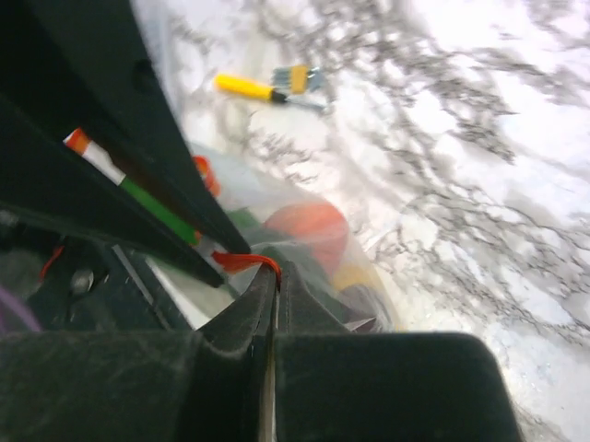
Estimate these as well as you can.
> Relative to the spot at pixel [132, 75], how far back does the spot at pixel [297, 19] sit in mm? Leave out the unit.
379
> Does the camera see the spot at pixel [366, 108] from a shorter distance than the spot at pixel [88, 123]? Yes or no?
No.
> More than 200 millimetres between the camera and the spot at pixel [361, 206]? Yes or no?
Yes.
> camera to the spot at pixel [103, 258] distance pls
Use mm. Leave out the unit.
446
